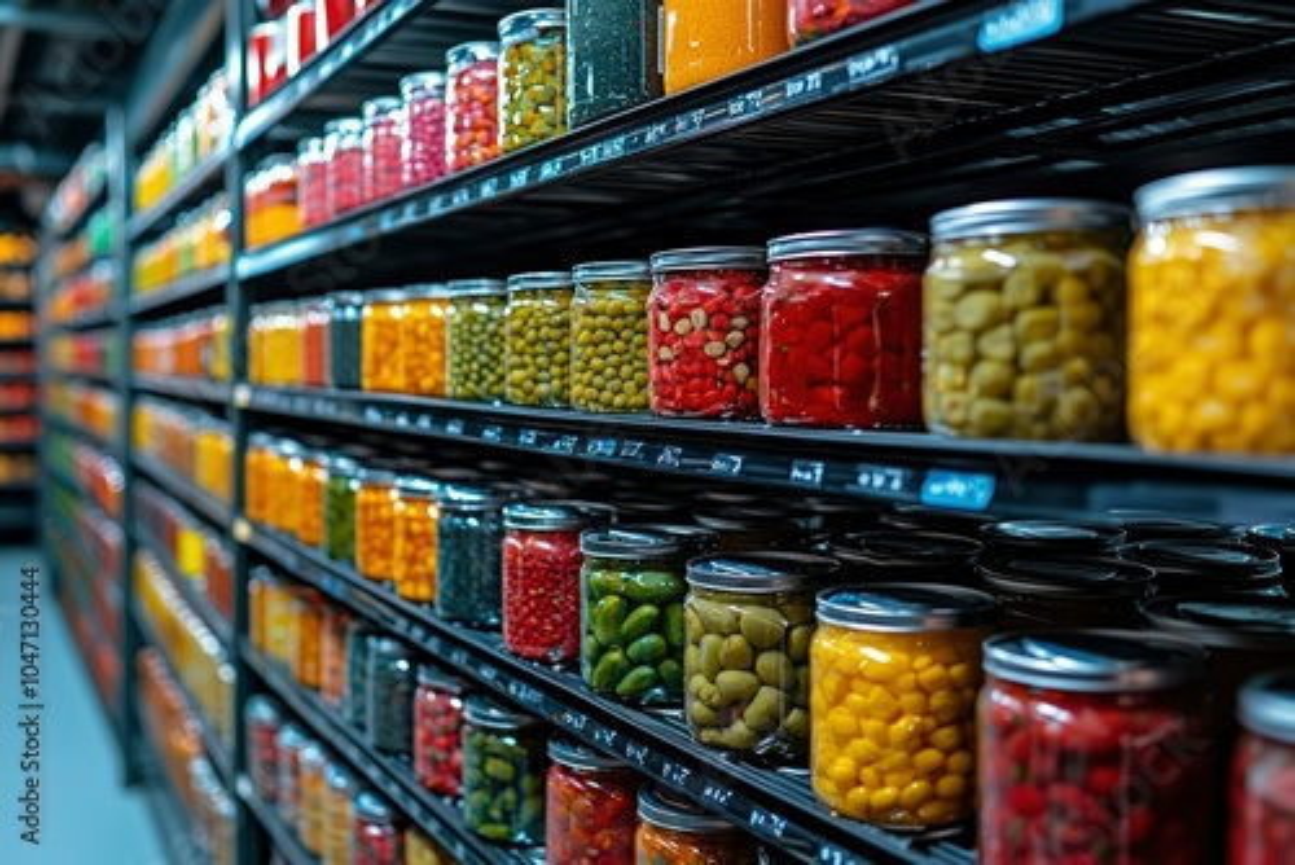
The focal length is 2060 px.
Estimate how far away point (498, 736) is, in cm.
147.7
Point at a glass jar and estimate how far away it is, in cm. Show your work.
Pixel: (897, 703)
Edges: (889, 827), (905, 586)
Apparent size = sqrt((905 - 889)^2 + (827 - 586)^2) = 242 px
True size ≈ 12.0 cm
Distance from the camera = focal length * true size / apparent size = 2060 * 12.0 / 242 = 102.1 cm
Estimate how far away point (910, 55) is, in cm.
96.1
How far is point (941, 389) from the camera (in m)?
0.96
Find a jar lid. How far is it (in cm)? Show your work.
Pixel: (1094, 661)
Edges: (985, 656), (1203, 664)
Apparent size = sqrt((1203 - 985)^2 + (664 - 656)^2) = 218 px
True size ≈ 9.8 cm
Distance from the camera = focal length * true size / apparent size = 2060 * 9.8 / 218 = 92.6 cm
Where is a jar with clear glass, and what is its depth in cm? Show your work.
Pixel: (1026, 319)
Edges: (1013, 436), (1039, 200)
Apparent size = sqrt((1039 - 1013)^2 + (436 - 200)^2) = 237 px
True size ≈ 10.7 cm
Distance from the camera = focal length * true size / apparent size = 2060 * 10.7 / 237 = 93.0 cm
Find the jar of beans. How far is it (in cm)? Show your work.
Pixel: (843, 330)
Edges: (832, 426), (855, 231)
Apparent size = sqrt((855 - 832)^2 + (426 - 231)^2) = 196 px
True size ≈ 10.0 cm
Distance from the camera = focal length * true size / apparent size = 2060 * 10.0 / 196 = 105.1 cm
